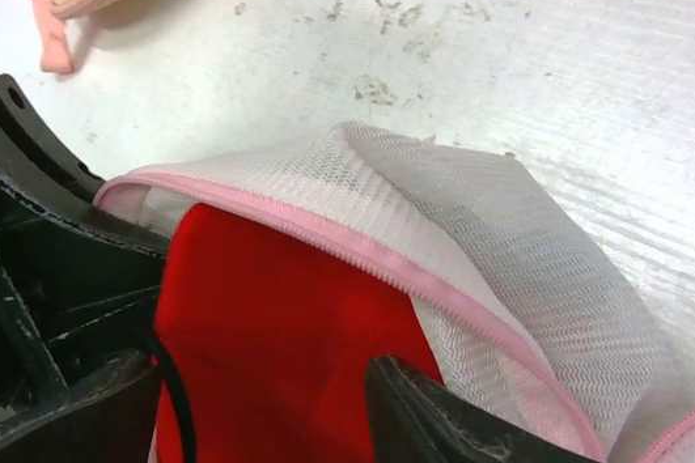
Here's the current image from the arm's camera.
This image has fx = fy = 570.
Lining my fingers up with the bag @ (522, 366) takes a sideways move of 5.6 centimeters right.
Relative to the camera, the bag @ (522, 366) sits at a depth of 11.8 centimeters.
